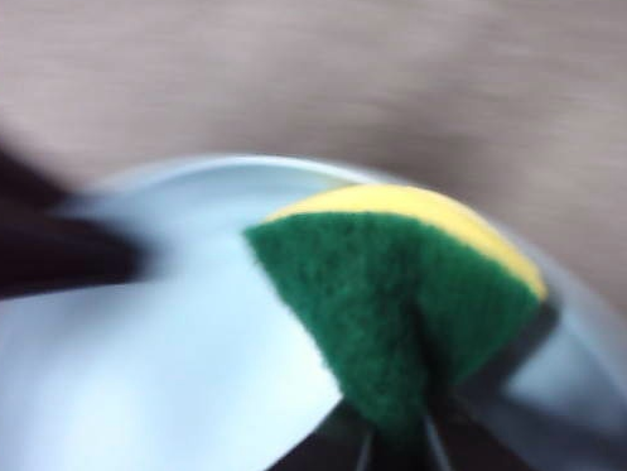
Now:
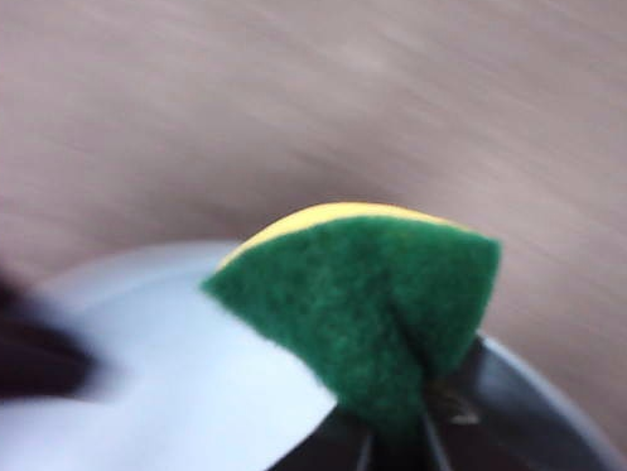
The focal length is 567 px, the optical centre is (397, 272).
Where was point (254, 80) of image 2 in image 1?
[339, 7]
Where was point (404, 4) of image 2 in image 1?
out of view
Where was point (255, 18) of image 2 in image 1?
out of view
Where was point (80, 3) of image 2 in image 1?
out of view
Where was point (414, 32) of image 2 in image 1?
out of view
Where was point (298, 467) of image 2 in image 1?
on the gripper
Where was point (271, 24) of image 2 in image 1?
out of view
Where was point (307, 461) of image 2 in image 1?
on the gripper
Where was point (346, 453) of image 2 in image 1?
on the gripper
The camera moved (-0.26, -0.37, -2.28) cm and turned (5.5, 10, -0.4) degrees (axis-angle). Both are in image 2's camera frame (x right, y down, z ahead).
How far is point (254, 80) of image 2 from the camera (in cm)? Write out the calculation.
Same point in image 1: (339, 7)
Lens distortion: small
Corrected for the turn = (339, 7) rotated by (-5.5, -10, 0.4) degrees = (242, 63)
Shift in y = 63 - 80 = -17 px
Pixels from centre = 63 - 272 = -209 px
Depth = (focal length * move down - pixels from centre * move ahead) / shift = (567 * (-0.37) - (-209) * (-2.28)) / (-17) = (-209.79 - 476.52) / (-17) = -686.31 / (-17) = 40.4 cm
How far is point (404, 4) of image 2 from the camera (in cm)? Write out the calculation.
Same point in image 1: out of view, so can't triangulate
Depth by eye ~ 44.5 cm
